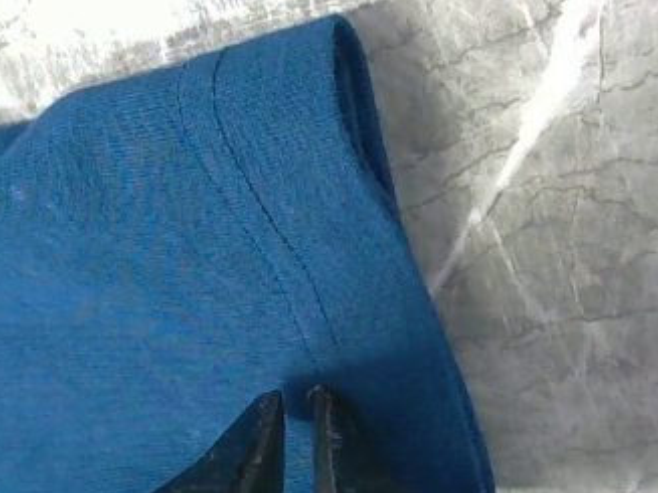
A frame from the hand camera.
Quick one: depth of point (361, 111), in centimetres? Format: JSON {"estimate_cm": 12}
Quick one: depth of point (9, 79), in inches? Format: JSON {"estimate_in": 6}
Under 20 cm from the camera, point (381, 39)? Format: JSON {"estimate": true}
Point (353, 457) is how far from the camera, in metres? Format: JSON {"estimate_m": 0.11}
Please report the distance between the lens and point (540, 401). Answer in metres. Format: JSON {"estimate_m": 0.13}
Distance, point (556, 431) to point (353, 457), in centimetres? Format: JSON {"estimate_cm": 5}
